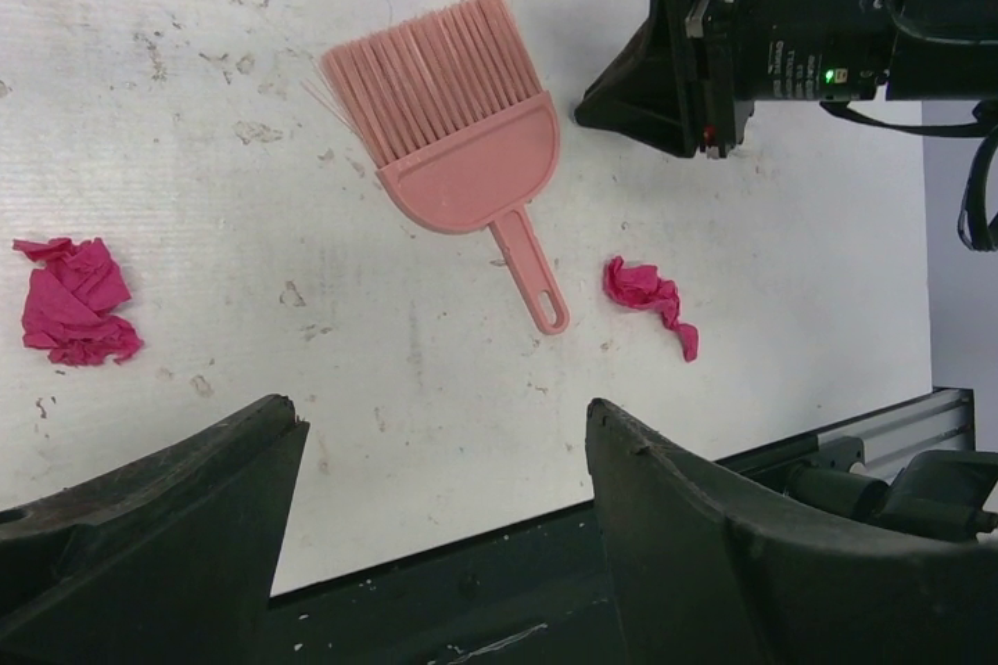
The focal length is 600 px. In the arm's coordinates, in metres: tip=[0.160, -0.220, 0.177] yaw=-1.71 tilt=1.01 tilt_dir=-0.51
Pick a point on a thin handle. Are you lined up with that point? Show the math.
Thin handle: at (513, 234)
Spot straight below the gripper: (282, 379)
Offset right in the picture ≈ 0.133 m
Offset up in the picture ≈ 0.084 m
Picture right, in the arm's axes = (cos(yaw), sin(yaw)) = (cos(-1.71), sin(-1.71)) = (-0.139, -0.990)
Picture up, in the arm's axes = (-sin(yaw), cos(yaw)) = (0.990, -0.139)
Move = offset right * picture right + offset up * picture up = 0.133 * (-0.139, -0.990) + 0.084 * (0.990, -0.139) = (0.065, -0.143) m
Goal = tip + move = (0.160, -0.220) + (0.065, -0.143) = (0.225, -0.363) m
Distance to move = sqrt(0.065^2 + (-0.143)^2) = 0.157 m
Lined up (within 0.02 m)? 0.157 >= 0.02, so no
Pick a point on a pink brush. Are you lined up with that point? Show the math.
Pink brush: at (444, 100)
Spot straight below the gripper: (282, 379)
Offset right in the picture ≈ 0.084 m
Offset up in the picture ≈ 0.154 m
Picture right, in the arm's axes = (cos(yaw), sin(yaw)) = (cos(-1.71), sin(-1.71)) = (-0.139, -0.990)
Picture up, in the arm's axes = (-sin(yaw), cos(yaw)) = (0.990, -0.139)
Move = offset right * picture right + offset up * picture up = 0.084 * (-0.139, -0.990) + 0.154 * (0.990, -0.139) = (0.141, -0.105) m
Goal = tip + move = (0.160, -0.220) + (0.141, -0.105) = (0.301, -0.325) m
Distance to move = sqrt(0.141^2 + (-0.105)^2) = 0.176 m
Lined up (within 0.02 m)? 0.176 >= 0.02, so no
